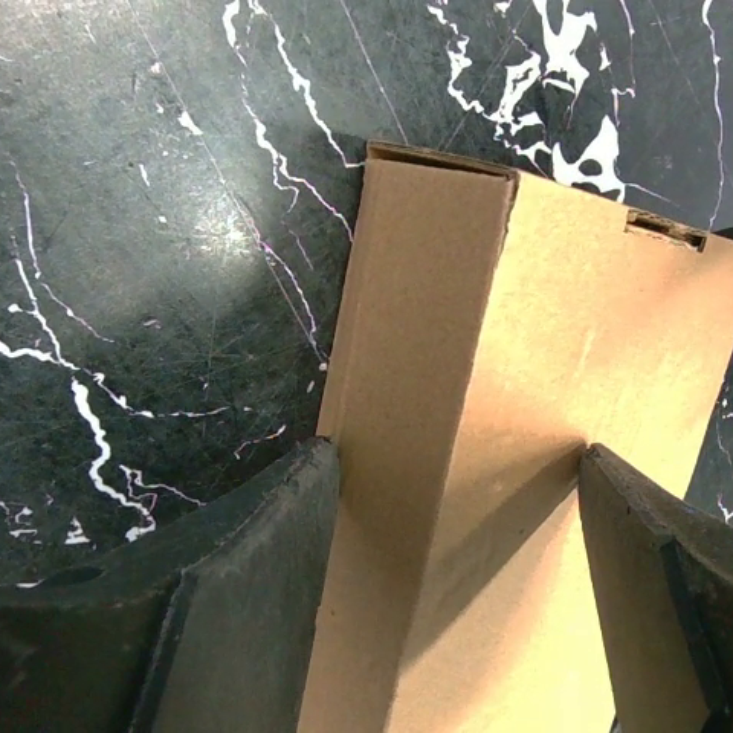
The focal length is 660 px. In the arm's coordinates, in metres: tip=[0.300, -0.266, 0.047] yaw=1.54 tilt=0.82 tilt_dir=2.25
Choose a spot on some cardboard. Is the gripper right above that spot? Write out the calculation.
Cardboard: pixel (542, 312)
Where the gripper would land: (455, 451)
Offset right in the picture ≈ 0.002 m
Offset up in the picture ≈ 0.037 m
Picture right, in the arm's axes = (cos(yaw), sin(yaw)) = (cos(1.54), sin(1.54)) = (0.031, 1.000)
Picture up, in the arm's axes = (-sin(yaw), cos(yaw)) = (-1.000, 0.031)
Move = offset right × picture right + offset up × picture up = 0.002 × (0.031, 1.000) + 0.037 × (-1.000, 0.031) = (-0.037, 0.003) m
New position = tip + move = (0.300, -0.266) + (-0.037, 0.003) = (0.263, -0.263) m
Distance to move = √((-0.037)² + 0.003²) = 0.037 m
Lined up (within 0.02 m)? 0.037 ≥ 0.02, so no
